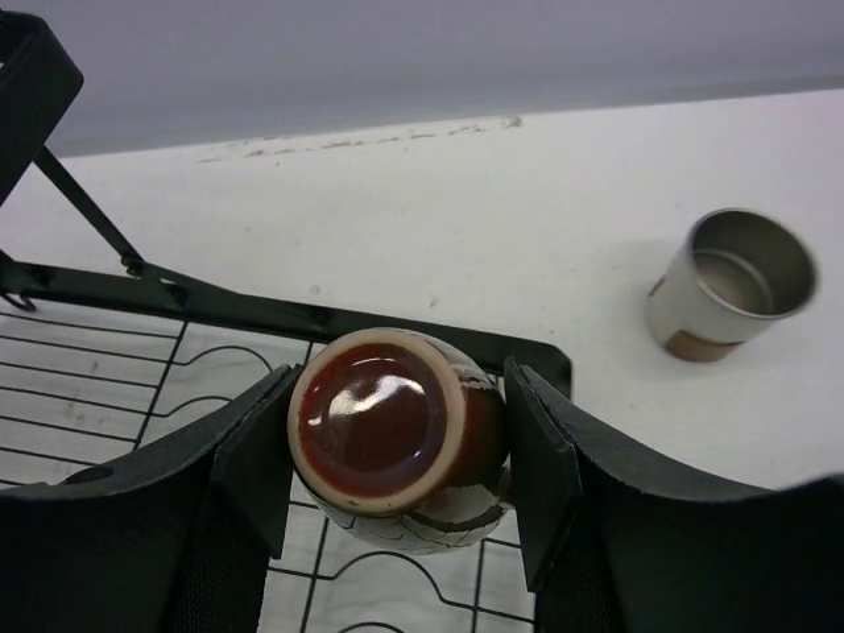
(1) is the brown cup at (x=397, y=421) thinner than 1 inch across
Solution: no
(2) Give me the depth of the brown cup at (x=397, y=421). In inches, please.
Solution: 4.5 inches
